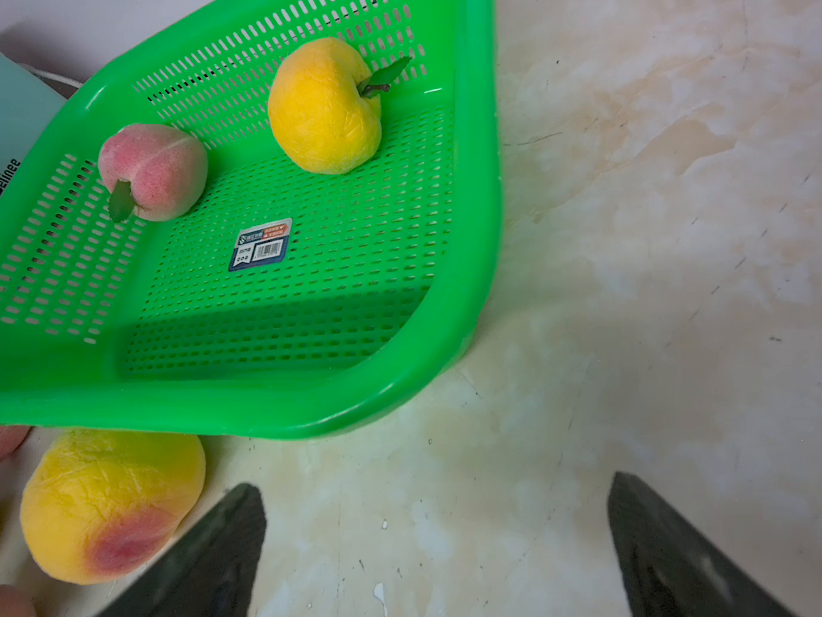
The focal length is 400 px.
**Does the small label at pixel x=263, y=243 appear on the left or right relative to the tool tip?**
Left.

**Does the green basket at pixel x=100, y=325 appear on the left or right relative to the tool tip?**
Left.

**The small label at pixel x=263, y=243 — how far ahead of the fingertips along the approach axis, in inches?**
8.5 inches.

**Tell me whether the jaws would still fall short of the green basket once pushed 3 inches along their axis. (Y/N)**
Y.

